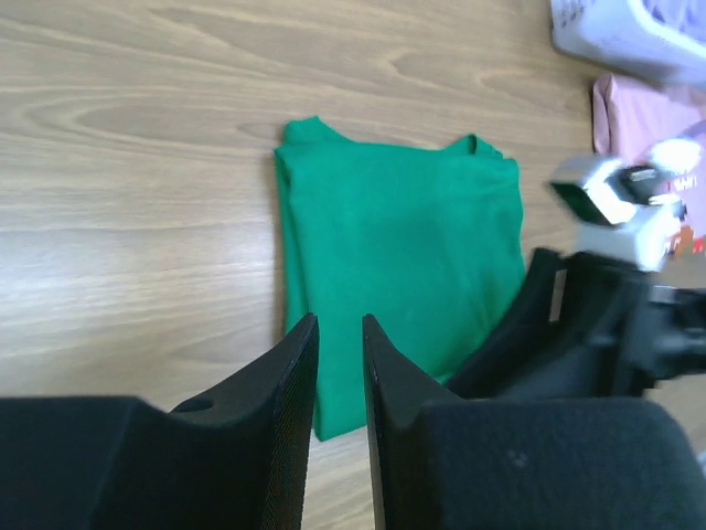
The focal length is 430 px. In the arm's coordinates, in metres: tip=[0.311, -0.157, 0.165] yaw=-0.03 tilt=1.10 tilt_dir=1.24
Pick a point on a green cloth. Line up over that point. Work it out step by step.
Green cloth: pixel (400, 234)
Where the gripper would land: (227, 324)
Offset right in the image ≈ 0.123 m
Offset up in the image ≈ 0.067 m
Image right, in the arm's axes = (cos(yaw), sin(yaw)) = (cos(-0.03), sin(-0.03)) = (1.000, -0.030)
Image up, in the arm's axes = (-sin(yaw), cos(yaw)) = (0.030, 1.000)
Move = offset right × image right + offset up × image up = 0.123 × (1.000, -0.030) + 0.067 × (0.030, 1.000) = (0.125, 0.063) m
Target = tip + move = (0.311, -0.157) + (0.125, 0.063) = (0.436, -0.094) m
Length of the move = √(0.125² + 0.063²) = 0.140 m
Lined up before the move (within 0.02 m)? 0.140 ≥ 0.02, so no
